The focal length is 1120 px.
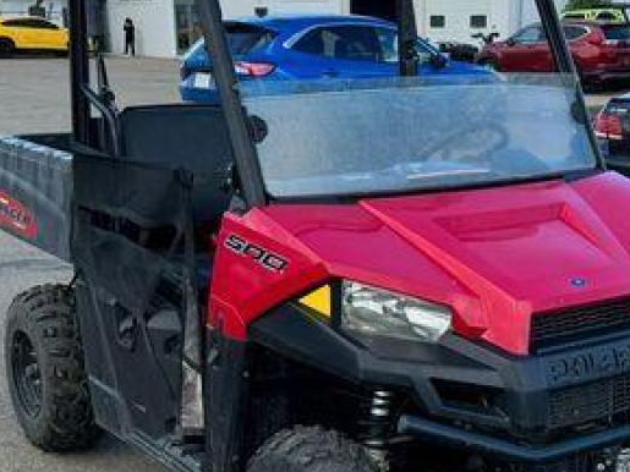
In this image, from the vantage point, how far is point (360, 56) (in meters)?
5.39

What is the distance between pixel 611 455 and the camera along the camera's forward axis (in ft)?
9.44

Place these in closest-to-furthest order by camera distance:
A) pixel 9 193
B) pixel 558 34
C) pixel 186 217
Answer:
1. pixel 186 217
2. pixel 558 34
3. pixel 9 193

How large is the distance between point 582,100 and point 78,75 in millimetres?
1797

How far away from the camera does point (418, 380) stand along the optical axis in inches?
108

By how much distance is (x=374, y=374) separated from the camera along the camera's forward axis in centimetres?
274

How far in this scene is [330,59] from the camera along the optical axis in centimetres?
642

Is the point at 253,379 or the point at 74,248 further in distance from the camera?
the point at 74,248

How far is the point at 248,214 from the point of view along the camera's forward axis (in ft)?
10.2

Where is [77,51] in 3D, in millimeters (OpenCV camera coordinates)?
(-847, -658, 4119)

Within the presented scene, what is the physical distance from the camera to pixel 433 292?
9.22 ft

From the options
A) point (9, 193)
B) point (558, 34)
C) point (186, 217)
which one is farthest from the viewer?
point (9, 193)

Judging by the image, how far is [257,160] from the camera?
125 inches

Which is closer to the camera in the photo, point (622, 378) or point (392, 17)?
point (622, 378)

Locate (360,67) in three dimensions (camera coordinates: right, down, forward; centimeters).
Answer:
(20, -73, 489)

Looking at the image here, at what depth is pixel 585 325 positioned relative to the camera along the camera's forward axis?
113 inches

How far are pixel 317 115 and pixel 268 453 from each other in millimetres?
997

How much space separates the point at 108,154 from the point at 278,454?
1481 mm

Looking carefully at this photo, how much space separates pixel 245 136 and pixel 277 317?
21.5 inches

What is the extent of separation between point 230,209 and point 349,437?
2.40 ft

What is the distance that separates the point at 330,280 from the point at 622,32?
21532 mm

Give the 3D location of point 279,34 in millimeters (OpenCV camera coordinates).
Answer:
(-301, -1754, 9922)
